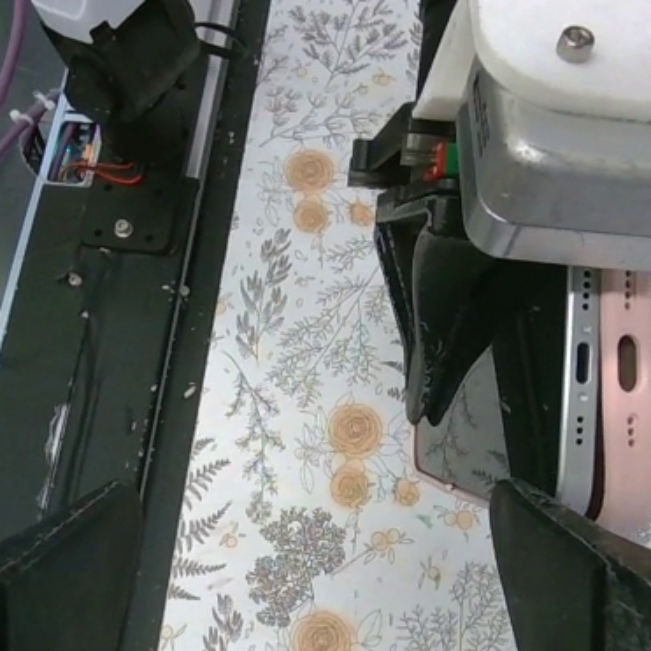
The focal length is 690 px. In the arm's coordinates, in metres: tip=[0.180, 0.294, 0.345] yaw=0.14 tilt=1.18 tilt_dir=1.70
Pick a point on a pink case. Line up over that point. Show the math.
Pink case: pixel (632, 474)
Spot straight below the gripper: (304, 587)
Gap right in the image ≈ 0.066 m
Gap up in the image ≈ 0.003 m
Image right, in the arm's axes = (cos(yaw), sin(yaw)) = (cos(0.14), sin(0.14)) = (0.990, 0.140)
Image up, in the arm's axes = (-sin(yaw), cos(yaw)) = (-0.140, 0.990)
Move = gap right × image right + gap up × image up = 0.066 × (0.990, 0.140) + 0.003 × (-0.140, 0.990) = (0.065, 0.012) m
Goal = tip + move = (0.180, 0.294) + (0.065, 0.012) = (0.245, 0.306) m
Distance to move = √(0.065² + 0.012²) = 0.066 m
Lined up before moving (within 0.02 m)? 0.066 ≥ 0.02, so no
